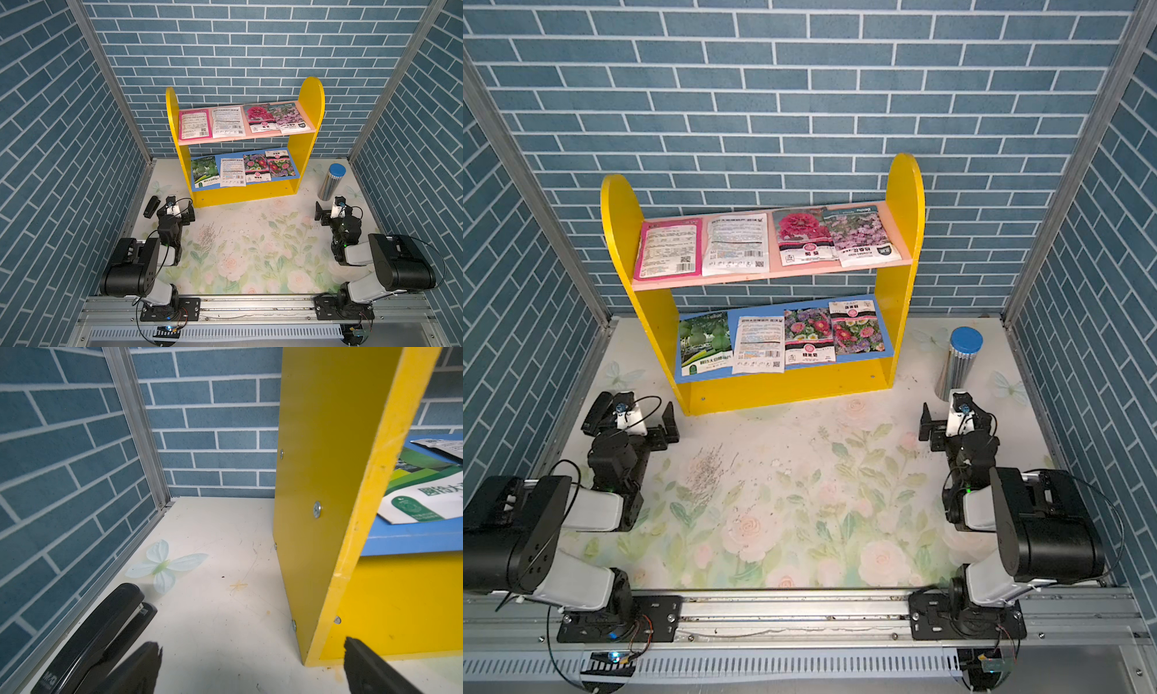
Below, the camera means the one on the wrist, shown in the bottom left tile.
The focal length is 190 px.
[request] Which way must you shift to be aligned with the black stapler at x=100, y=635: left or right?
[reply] Left, judging by the image.
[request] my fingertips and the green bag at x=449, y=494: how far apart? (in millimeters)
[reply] I estimate 146 mm.
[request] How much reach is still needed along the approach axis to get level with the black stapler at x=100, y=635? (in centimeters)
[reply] Roughly 5.5 cm ahead of the tips.
